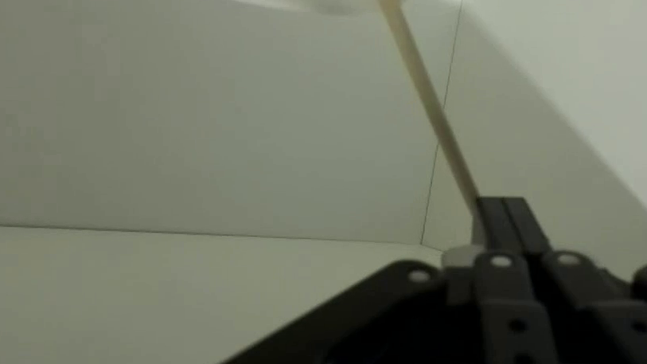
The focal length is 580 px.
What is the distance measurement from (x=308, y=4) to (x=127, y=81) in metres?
0.221

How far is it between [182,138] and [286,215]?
0.327 feet

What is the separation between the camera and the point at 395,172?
0.507m

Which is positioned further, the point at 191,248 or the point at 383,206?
the point at 383,206

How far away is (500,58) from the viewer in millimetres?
474

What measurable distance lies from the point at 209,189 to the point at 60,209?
9.3 cm

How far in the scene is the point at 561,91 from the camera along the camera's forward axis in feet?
1.379

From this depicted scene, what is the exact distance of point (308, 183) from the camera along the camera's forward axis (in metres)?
0.463

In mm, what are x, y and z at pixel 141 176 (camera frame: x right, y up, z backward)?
(-117, 4, -397)

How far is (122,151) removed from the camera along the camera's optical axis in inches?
15.32

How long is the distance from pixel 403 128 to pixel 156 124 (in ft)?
0.686

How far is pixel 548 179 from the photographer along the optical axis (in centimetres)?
42.3

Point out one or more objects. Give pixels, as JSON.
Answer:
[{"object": "thin stick", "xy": [426, 84]}]

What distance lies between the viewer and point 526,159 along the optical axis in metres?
0.442

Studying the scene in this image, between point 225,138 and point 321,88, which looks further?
point 321,88

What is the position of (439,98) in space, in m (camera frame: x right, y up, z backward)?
(0.106, 0.076, -0.521)

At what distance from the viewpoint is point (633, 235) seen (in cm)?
36.3

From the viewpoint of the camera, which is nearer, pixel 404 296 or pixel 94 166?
pixel 404 296
